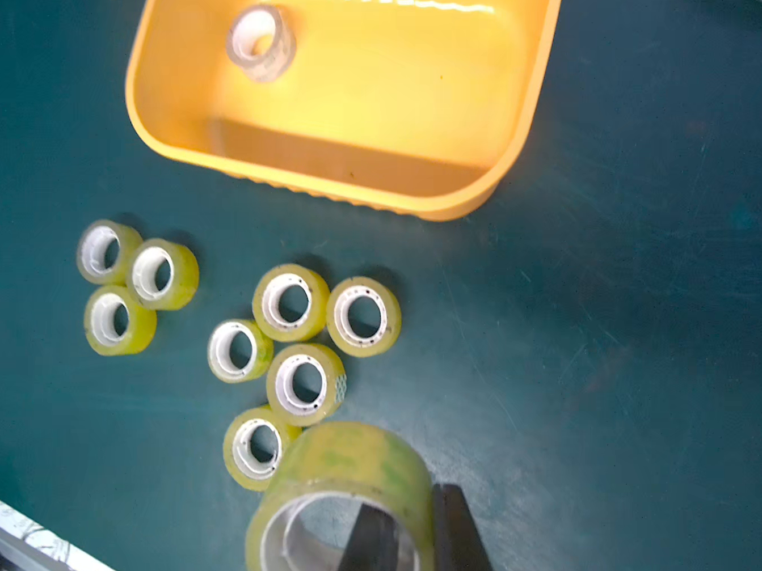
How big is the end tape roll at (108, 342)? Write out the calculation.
Actual size ≈ 5.1 cm
Edges: (84, 320), (156, 320)
Size in pixels = 156 − 84 = 72 px
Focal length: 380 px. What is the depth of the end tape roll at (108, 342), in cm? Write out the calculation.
Depth = focal length × actual size / size in pixels = 380 × 5.1 / 72 = 26.9 cm
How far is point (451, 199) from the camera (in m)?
0.186
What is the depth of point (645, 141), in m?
0.231
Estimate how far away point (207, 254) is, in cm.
28.7
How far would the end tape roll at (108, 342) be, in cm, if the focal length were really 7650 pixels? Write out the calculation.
Depth = focal length × actual size / size in pixels = 7650 × 5.1 / 72 = 541.9 cm
